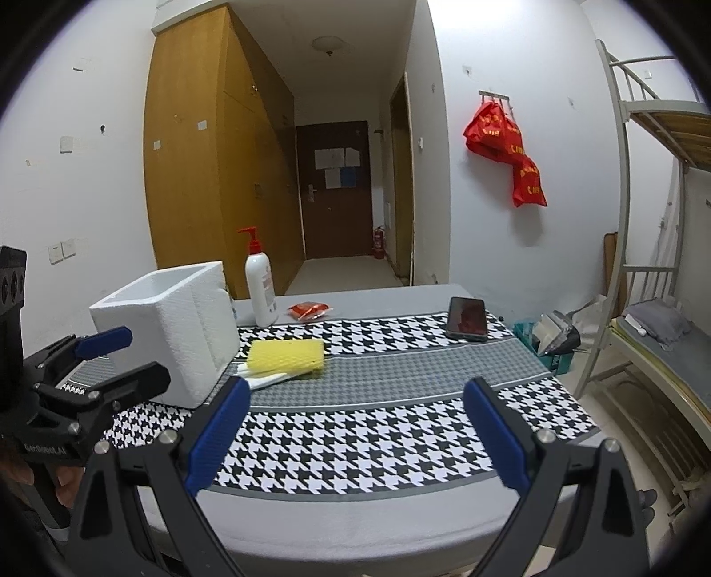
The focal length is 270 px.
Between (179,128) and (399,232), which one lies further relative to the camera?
(399,232)

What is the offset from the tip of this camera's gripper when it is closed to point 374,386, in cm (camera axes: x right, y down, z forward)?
(2.3, 7.6, 22.4)

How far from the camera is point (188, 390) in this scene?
0.29 meters

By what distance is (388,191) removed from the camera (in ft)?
10.43

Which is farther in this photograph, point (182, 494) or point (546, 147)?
point (546, 147)

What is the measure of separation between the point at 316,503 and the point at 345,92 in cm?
428.1

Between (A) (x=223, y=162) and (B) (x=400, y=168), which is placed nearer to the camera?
(A) (x=223, y=162)

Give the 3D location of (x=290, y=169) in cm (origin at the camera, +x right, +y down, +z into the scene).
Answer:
(-83.0, -168.1, 308.5)

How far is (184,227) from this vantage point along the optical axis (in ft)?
4.51

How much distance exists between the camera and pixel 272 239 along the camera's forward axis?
2406 millimetres

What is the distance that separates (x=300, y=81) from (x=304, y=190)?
1.62m

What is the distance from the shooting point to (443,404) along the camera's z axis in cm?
30.9

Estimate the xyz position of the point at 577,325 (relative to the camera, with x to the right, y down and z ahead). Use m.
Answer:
(1.459, 0.153, 1.350)

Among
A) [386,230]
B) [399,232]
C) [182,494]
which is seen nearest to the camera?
[182,494]

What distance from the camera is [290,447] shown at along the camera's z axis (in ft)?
0.85

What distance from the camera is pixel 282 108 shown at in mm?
2521

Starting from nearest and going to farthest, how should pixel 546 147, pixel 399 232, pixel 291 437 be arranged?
pixel 291 437
pixel 546 147
pixel 399 232

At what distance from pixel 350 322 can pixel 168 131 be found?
1.68 m

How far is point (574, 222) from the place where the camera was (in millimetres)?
1298

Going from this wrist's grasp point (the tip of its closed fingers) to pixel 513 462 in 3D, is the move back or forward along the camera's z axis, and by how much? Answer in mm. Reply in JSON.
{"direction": "back", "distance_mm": 67}

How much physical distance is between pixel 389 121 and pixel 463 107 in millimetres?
1753

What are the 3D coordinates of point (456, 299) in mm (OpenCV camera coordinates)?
(216, -6, 563)

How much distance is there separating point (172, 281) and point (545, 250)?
5.946ft

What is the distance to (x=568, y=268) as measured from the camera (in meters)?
1.42

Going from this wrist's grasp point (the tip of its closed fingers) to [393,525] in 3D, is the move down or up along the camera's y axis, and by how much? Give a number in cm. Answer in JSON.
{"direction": "down", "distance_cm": 15.3}

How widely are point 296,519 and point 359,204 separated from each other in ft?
12.79

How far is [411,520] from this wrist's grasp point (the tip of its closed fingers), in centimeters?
16.4
